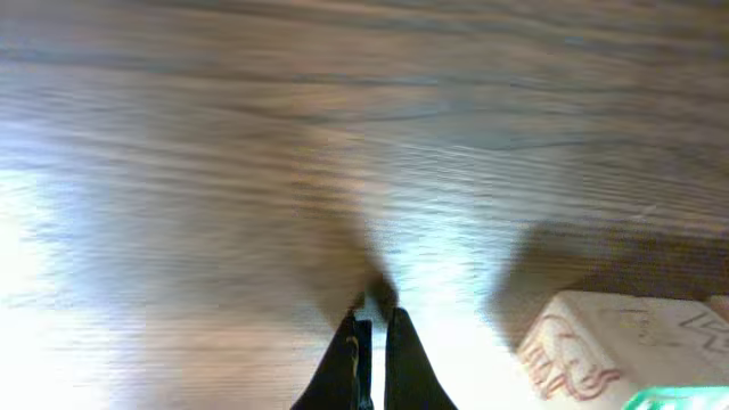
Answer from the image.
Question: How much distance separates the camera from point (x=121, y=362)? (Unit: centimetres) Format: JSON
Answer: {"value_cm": 9.3}

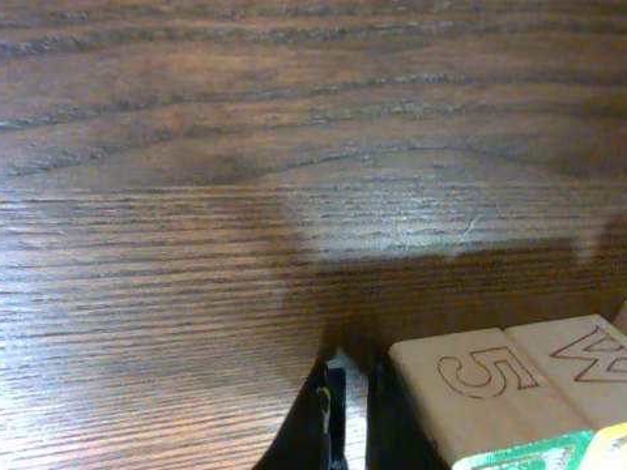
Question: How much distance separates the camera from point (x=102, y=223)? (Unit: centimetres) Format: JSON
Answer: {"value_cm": 7.5}

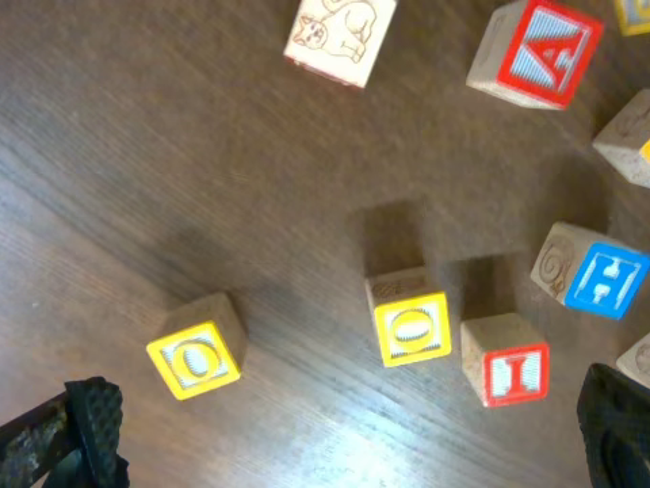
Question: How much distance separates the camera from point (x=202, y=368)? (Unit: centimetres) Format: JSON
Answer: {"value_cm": 18.6}

